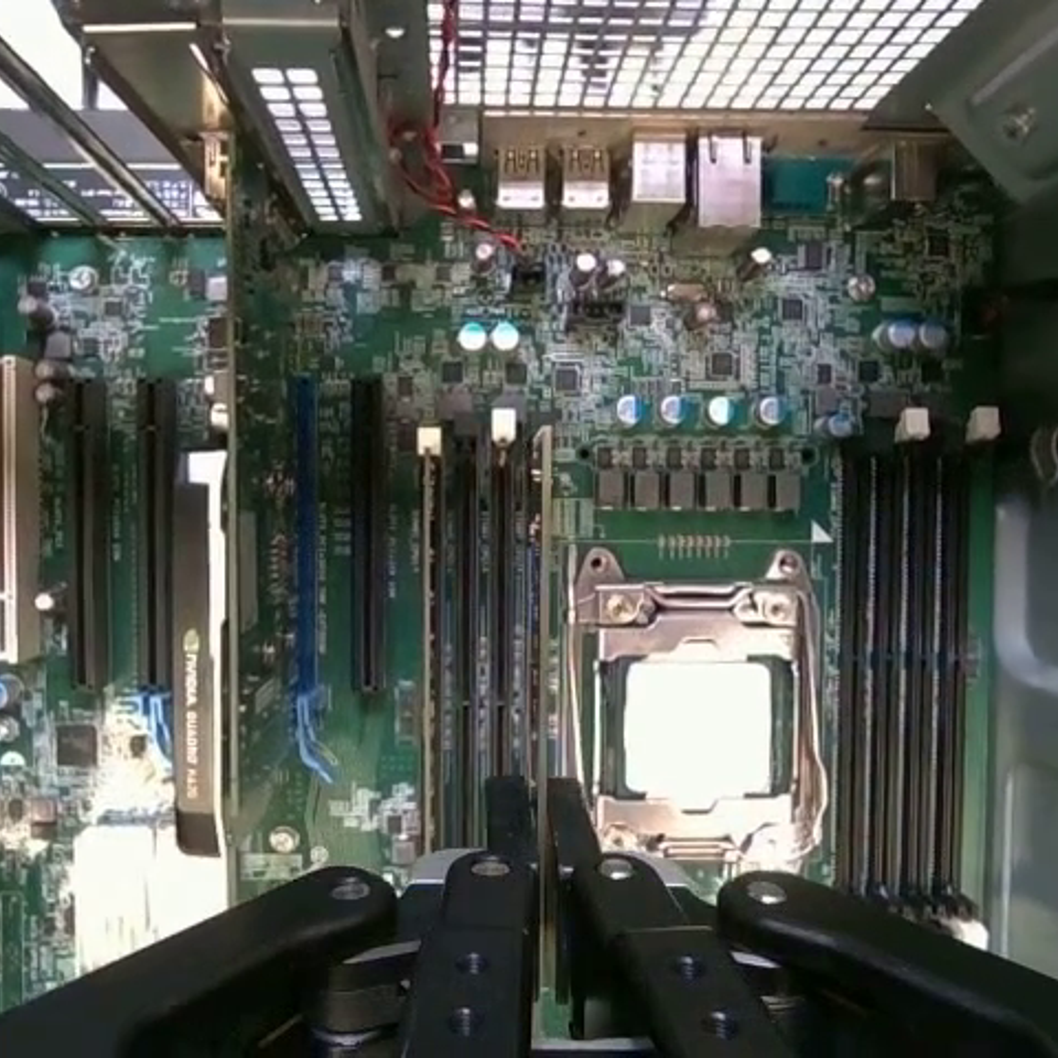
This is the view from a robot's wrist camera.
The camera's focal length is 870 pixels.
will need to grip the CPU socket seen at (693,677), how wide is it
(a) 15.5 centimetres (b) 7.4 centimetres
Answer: b
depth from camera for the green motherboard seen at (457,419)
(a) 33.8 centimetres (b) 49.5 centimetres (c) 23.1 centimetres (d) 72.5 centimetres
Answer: c
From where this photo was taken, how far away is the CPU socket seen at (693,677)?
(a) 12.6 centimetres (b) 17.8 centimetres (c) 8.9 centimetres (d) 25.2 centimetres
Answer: d
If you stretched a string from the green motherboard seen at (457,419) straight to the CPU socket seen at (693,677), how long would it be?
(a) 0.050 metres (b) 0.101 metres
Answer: b
